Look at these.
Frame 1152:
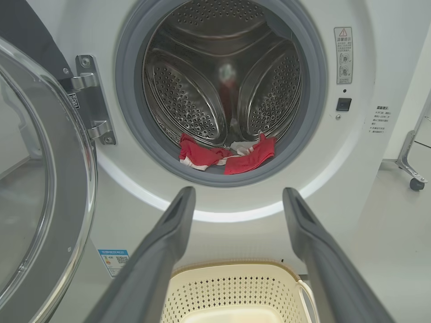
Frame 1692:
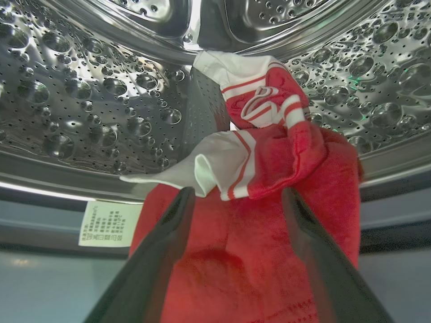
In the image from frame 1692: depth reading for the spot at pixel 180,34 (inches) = 12.7
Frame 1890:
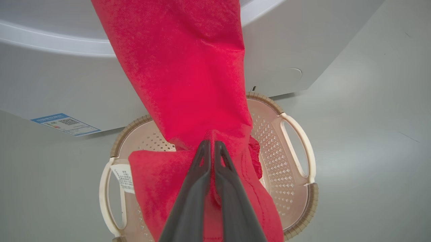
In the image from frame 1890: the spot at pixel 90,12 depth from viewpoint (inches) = 6.6
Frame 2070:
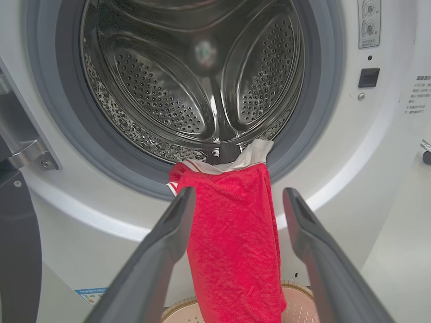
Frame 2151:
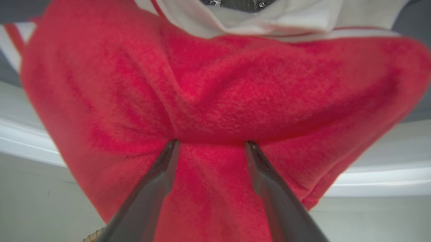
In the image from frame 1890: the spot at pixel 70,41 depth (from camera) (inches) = 7.4
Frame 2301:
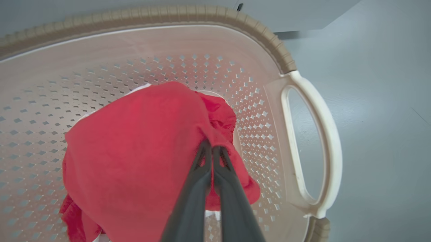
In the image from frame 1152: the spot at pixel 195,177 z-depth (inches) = 17.0
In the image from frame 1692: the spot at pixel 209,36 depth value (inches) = 12.7
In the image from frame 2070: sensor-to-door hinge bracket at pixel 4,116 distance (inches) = 10.1
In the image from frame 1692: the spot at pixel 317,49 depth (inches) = 11.3
